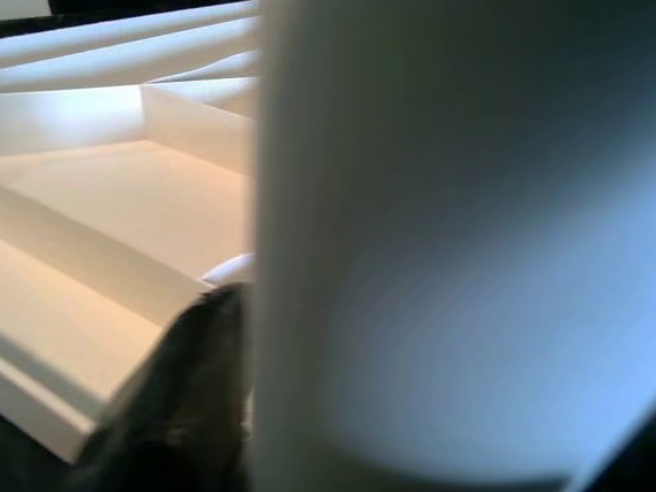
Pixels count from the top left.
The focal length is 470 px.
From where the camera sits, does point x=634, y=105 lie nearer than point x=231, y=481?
yes
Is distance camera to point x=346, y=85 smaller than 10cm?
yes
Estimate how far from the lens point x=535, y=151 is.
Somewhere near 4.3cm.
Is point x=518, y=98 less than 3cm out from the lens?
no
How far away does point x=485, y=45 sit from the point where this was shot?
Its depth is about 4.0cm.
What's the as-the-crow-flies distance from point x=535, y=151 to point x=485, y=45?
I'd say 1.1cm.
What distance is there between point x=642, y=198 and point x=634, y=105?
About 0.9cm.
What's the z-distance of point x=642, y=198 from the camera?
Roughly 4.5cm.
